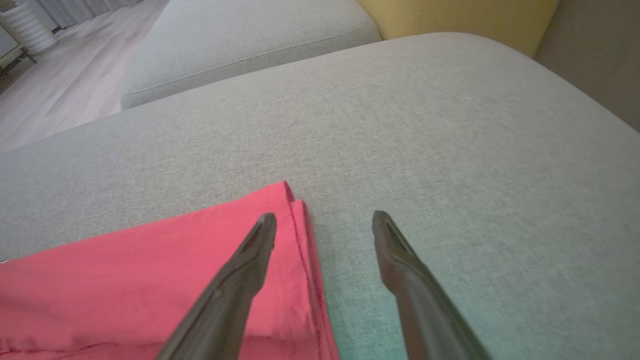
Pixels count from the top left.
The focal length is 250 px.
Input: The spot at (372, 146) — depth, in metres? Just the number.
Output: 0.203
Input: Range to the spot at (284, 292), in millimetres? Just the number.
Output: 128
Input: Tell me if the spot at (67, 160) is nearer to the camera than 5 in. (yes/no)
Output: No
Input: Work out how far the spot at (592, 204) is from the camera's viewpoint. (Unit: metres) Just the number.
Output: 0.154
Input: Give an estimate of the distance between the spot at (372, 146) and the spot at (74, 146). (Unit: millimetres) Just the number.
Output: 344
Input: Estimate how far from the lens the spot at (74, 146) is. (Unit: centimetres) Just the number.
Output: 28.0
